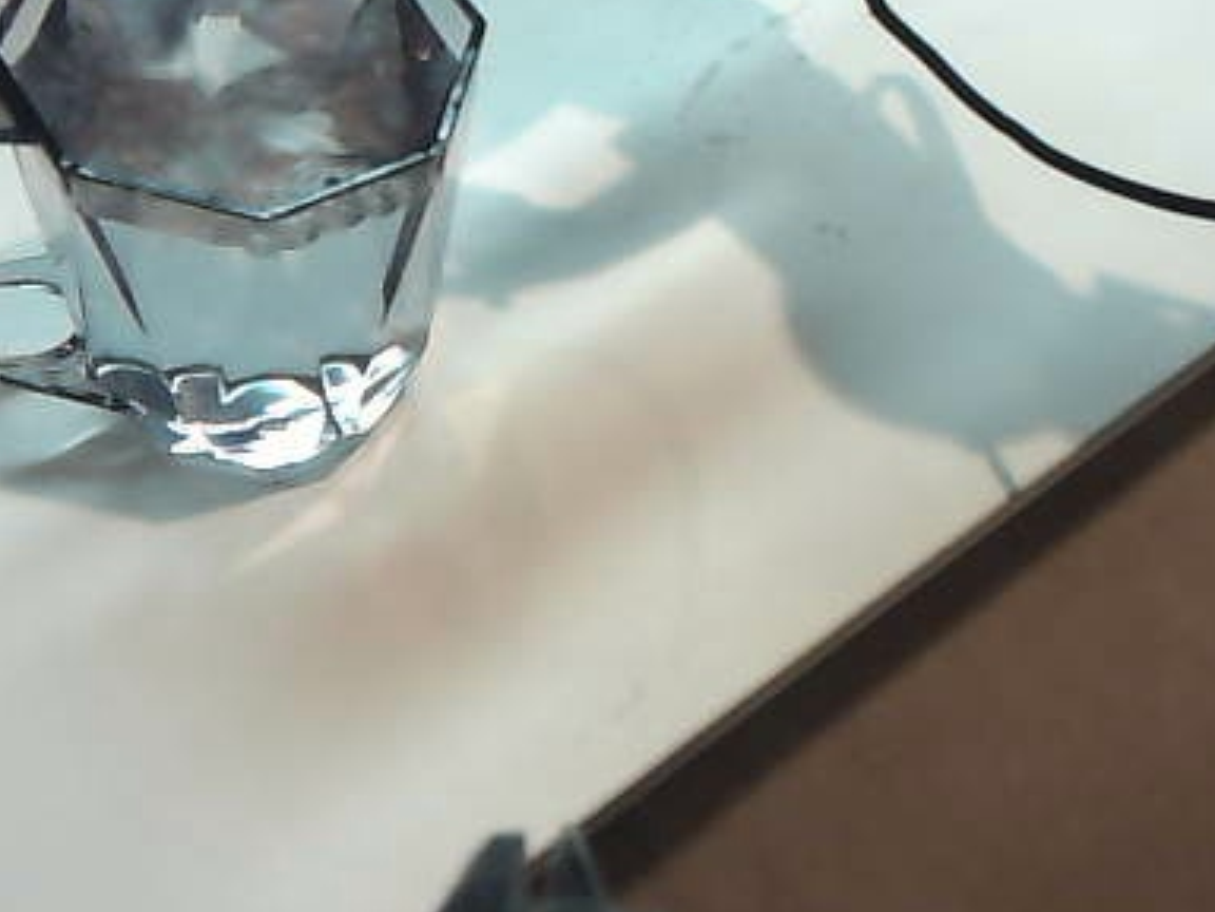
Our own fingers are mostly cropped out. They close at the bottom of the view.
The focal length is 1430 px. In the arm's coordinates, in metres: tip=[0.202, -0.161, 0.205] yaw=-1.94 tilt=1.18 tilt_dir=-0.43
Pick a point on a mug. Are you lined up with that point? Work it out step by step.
Mug: at (223, 204)
Where the gripper would land if it went straight down: below the image
Error right in the image ≈ -0.052 m
Error up in the image ≈ 0.127 m
Image right, in the arm's axes = (cos(yaw), sin(yaw)) = (cos(-1.94), sin(-1.94)) = (-0.361, -0.933)
Image up, in the arm's axes = (-sin(yaw), cos(yaw)) = (0.933, -0.361)
Move = error right × image right + error up × image up = -0.052 × (-0.361, -0.933) + 0.127 × (0.933, -0.361) = (0.137, 0.003) m
Goal = tip + move = (0.202, -0.161) + (0.137, 0.003) = (0.339, -0.158) m
Length of the move = √(0.137² + 0.003²) = 0.137 m
Lined up (within 0.02 m)? 0.137 ≥ 0.02, so no
